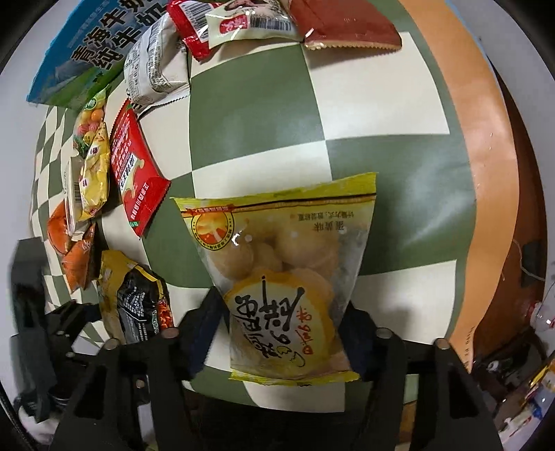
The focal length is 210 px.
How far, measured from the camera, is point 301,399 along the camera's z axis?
11.5 cm

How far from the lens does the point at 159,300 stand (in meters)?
0.127

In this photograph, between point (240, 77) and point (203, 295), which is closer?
point (240, 77)

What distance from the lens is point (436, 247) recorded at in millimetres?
77

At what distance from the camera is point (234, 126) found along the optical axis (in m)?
0.093

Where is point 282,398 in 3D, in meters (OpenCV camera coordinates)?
(0.004, 0.116, 0.119)

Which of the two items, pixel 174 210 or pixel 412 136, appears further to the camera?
pixel 174 210

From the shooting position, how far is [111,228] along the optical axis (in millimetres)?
144

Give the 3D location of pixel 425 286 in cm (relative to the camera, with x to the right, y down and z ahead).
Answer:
(7.1, 2.4, 8.1)

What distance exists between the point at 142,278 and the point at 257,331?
0.092 meters

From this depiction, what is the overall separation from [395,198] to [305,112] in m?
0.054

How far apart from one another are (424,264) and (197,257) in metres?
0.116

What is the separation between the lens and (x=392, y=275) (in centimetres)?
8.6

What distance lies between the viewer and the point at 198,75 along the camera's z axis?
96 millimetres

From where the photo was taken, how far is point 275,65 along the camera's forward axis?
83 mm

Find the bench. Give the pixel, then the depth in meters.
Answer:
(389, 149), 0.075 meters

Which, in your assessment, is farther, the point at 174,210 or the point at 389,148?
the point at 174,210

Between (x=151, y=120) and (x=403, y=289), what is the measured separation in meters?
0.178

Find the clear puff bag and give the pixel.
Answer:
(288, 278)
